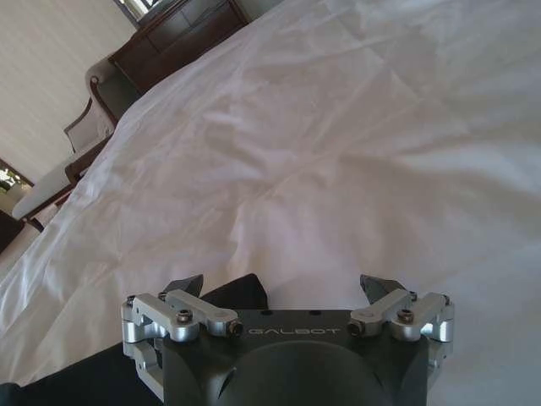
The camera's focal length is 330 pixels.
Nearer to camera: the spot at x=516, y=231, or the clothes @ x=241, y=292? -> Of the spot at x=516, y=231 and the clothes @ x=241, y=292, the shallower in depth is the spot at x=516, y=231.
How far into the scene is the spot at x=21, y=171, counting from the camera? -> The z-distance from the camera to the spot at x=21, y=171 is 400.2 centimeters.
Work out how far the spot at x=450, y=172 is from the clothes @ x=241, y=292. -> In the real scene, the spot at x=450, y=172 and the clothes @ x=241, y=292 are separated by 17.6 centimeters, point to point.
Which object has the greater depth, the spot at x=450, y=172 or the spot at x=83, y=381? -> For the spot at x=450, y=172 versus the spot at x=83, y=381, the deeper object is the spot at x=83, y=381.
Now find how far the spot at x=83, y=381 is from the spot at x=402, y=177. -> The 3D distance between the spot at x=402, y=177 and the spot at x=83, y=381 comes to 33.3 centimeters.
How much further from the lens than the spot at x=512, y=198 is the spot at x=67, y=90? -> From the viewpoint, the spot at x=67, y=90 is farther than the spot at x=512, y=198 by approximately 324.8 centimeters.
